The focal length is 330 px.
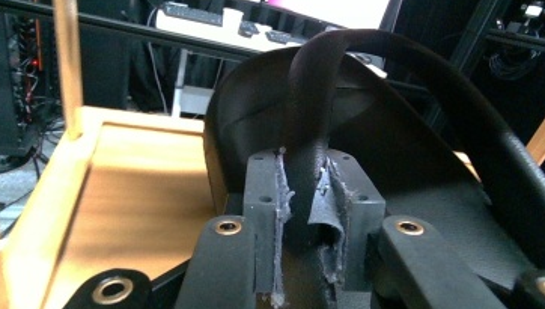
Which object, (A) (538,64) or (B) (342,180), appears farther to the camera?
(A) (538,64)

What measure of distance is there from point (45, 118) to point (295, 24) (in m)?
1.358

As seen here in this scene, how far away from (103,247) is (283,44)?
1.404m

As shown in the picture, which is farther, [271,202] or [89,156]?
[89,156]

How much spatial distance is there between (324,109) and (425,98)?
148.5 centimetres

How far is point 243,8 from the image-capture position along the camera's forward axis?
5.526 ft

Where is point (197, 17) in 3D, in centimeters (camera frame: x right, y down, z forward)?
(-31.1, -57.0, 136.8)

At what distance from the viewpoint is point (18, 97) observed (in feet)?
4.421

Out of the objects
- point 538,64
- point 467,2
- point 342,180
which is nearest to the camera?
point 342,180

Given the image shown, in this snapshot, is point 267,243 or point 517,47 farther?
point 517,47

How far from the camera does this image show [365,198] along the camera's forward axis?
81mm

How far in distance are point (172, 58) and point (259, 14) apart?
54.9 cm

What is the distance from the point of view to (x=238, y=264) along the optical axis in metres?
0.061

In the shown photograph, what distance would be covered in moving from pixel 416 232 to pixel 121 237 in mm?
134

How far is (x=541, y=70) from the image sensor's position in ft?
3.752

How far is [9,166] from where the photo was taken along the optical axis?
4.454 feet

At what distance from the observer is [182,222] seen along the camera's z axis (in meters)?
0.174

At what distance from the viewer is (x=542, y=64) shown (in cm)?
113.7

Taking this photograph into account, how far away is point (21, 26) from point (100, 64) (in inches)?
14.82

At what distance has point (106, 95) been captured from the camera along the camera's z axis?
1.578 metres

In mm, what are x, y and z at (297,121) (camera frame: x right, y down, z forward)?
(8, -11, 111)

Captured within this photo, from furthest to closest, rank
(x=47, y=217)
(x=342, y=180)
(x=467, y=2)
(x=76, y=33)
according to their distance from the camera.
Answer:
(x=467, y=2), (x=76, y=33), (x=47, y=217), (x=342, y=180)

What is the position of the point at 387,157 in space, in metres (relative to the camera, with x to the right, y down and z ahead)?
(0.075, 0.002, 0.213)
